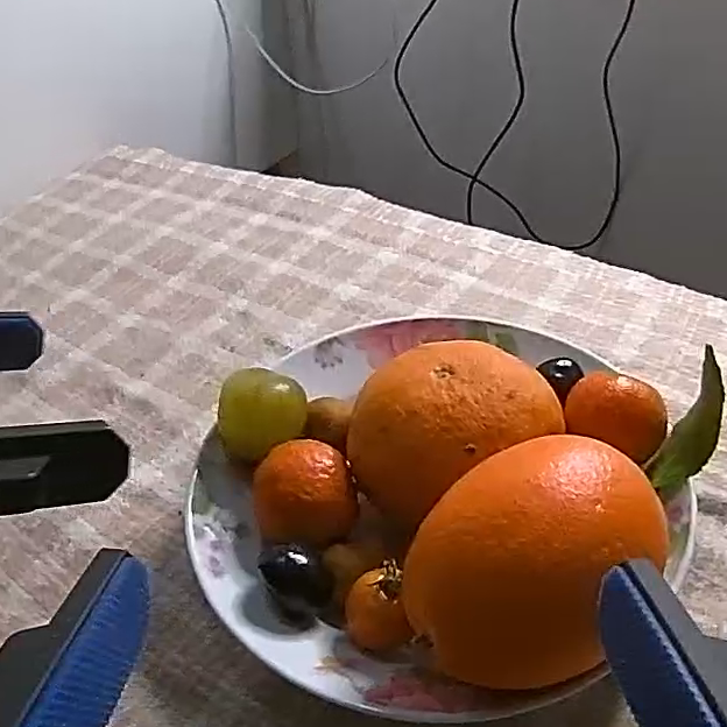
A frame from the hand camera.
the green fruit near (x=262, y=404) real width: 3.2 centimeters.
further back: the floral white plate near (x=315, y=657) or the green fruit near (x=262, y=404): The green fruit.
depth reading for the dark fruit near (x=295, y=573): 21.2 centimeters.
